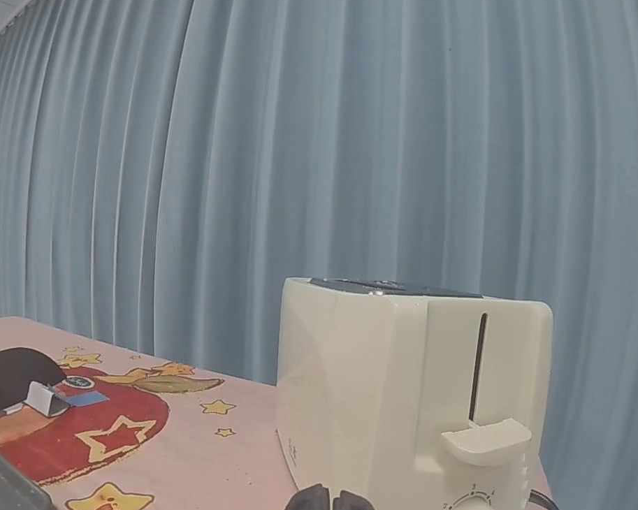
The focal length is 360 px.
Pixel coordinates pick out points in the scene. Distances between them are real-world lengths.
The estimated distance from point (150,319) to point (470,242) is 106.9cm.
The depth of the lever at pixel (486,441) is 14.6cm.
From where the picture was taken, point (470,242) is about 81.1cm away.
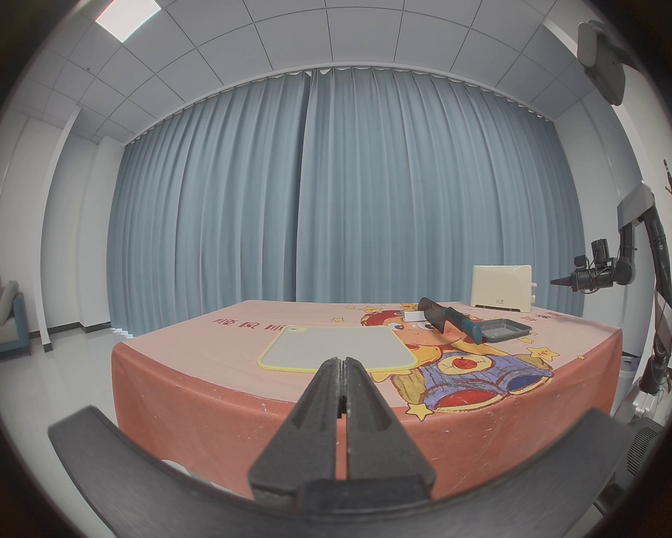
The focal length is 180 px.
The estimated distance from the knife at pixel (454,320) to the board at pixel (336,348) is 22.7cm.
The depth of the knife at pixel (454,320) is 29.7cm.
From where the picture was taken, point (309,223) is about 120.5cm away.
